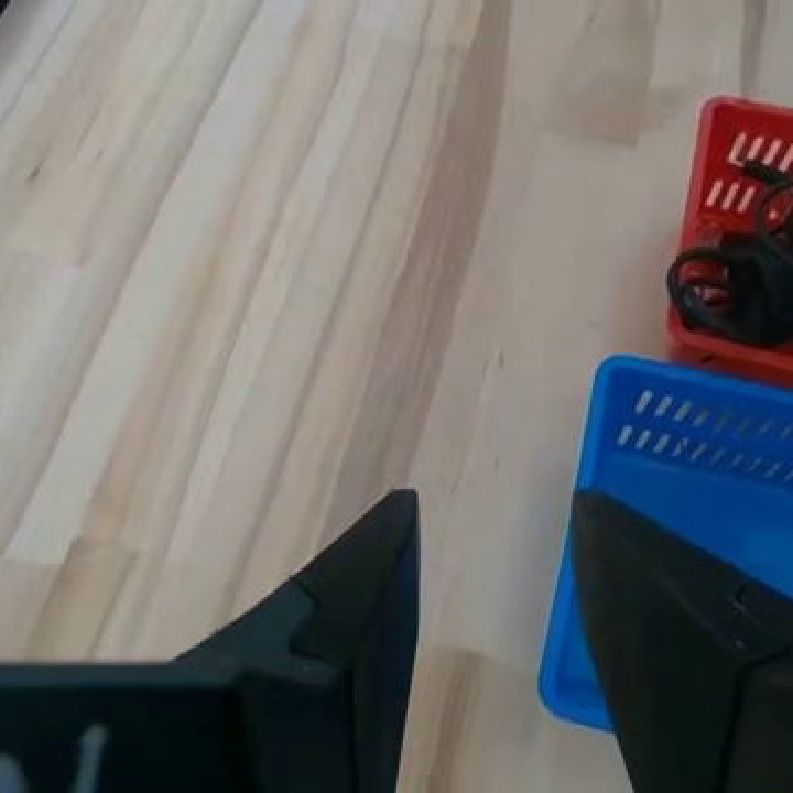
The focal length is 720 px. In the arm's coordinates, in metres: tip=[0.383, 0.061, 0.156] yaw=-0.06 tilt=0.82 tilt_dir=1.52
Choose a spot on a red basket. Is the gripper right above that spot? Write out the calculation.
Red basket: at (761, 153)
Spot straight below the gripper: (471, 664)
Offset right in the image ~ 0.120 m
Offset up in the image ~ 0.189 m
Image right, in the arm's axes = (cos(yaw), sin(yaw)) = (cos(-0.06), sin(-0.06)) = (0.998, -0.060)
Image up, in the arm's axes = (-sin(yaw), cos(yaw)) = (0.060, 0.998)
Move = offset right * image right + offset up * image up = 0.120 * (0.998, -0.060) + 0.189 * (0.060, 0.998) = (0.131, 0.181) m
Goal = tip + move = (0.383, 0.061) + (0.131, 0.181) = (0.514, 0.242) m
Length of the move = sqrt(0.131**2 + 0.181**2) = 0.223 m
Lined up (within 0.02 m)? 0.223 >= 0.02, so no
